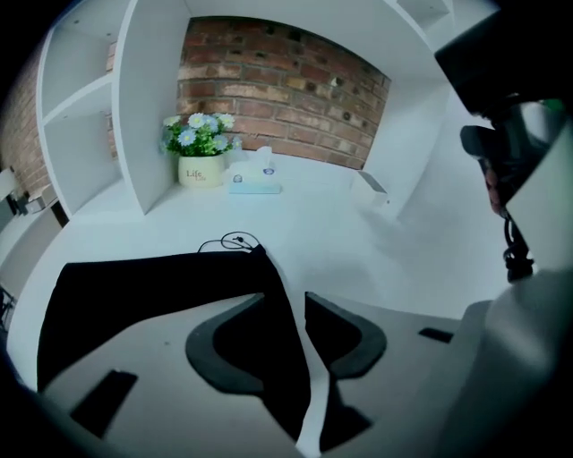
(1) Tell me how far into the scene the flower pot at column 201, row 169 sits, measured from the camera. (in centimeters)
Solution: Approximately 27.8 cm
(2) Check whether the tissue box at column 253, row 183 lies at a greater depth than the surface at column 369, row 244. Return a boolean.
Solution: True
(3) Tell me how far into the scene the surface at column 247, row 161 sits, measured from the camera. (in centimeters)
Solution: Approximately 32.6 cm
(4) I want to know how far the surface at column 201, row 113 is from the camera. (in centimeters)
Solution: Approximately 31.4 cm
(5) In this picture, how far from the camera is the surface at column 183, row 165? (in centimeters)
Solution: Approximately 26.7 cm
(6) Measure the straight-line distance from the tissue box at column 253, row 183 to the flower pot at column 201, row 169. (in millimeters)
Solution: Approximately 132 mm
